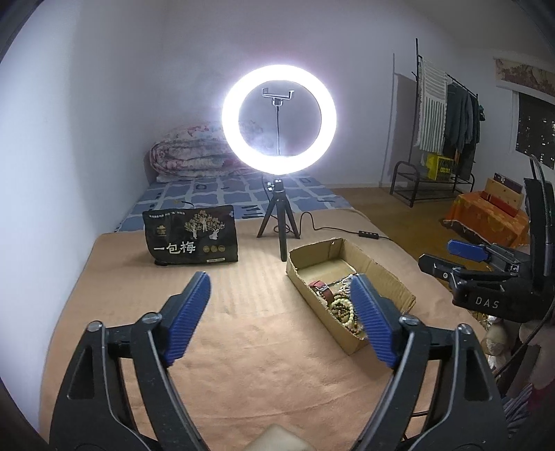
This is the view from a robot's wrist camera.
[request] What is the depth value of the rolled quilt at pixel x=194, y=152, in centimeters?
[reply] 112.6 cm, roughly.
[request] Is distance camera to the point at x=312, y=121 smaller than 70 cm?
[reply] Yes.
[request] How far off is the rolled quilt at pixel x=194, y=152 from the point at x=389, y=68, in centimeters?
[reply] approx 207.1 cm
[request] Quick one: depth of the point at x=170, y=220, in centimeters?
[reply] That's 47.0 cm.
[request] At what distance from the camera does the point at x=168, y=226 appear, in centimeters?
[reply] It's 47.3 cm away.
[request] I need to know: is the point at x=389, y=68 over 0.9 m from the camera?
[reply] Yes.
